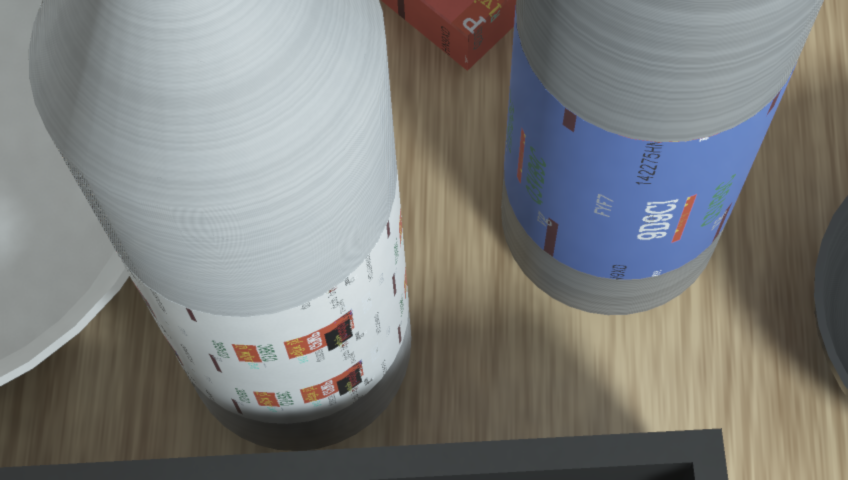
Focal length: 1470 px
Tell me the distance from the viewpoint to the point at (537, 469). In mm, please. Format: JSON
=> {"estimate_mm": 481}
I'm wondering how far the point at (502, 426) is from the point at (537, 469). In mm, please. Format: JSON
=> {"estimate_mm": 83}
Which is further into the scene, the point at (646, 192) or the point at (26, 300)? Format: JSON
=> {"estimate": "point at (26, 300)"}
Camera-to-point at (842, 142) range? In mm, please. Format: JSON
=> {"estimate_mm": 606}
